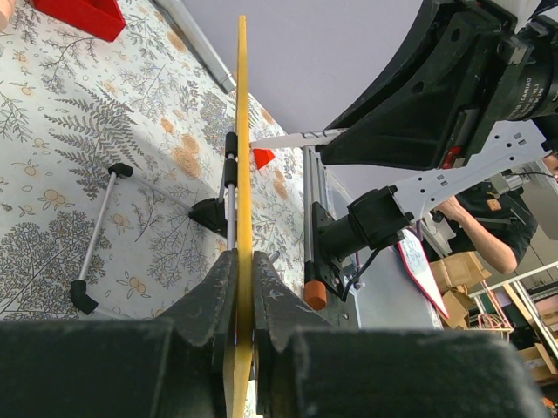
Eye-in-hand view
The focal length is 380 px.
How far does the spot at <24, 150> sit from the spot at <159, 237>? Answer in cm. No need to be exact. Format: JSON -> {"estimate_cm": 14}
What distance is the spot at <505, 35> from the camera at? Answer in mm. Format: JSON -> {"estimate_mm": 212}
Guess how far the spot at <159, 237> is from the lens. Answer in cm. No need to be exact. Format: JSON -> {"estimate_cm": 35}
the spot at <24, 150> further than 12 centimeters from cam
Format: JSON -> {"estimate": true}
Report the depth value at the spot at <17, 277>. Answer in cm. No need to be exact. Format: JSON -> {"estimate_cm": 23}
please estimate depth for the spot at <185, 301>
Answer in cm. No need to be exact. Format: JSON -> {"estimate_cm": 9}
